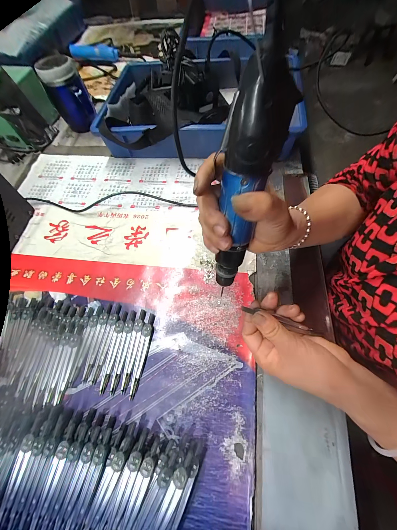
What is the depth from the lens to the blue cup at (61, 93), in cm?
48.8
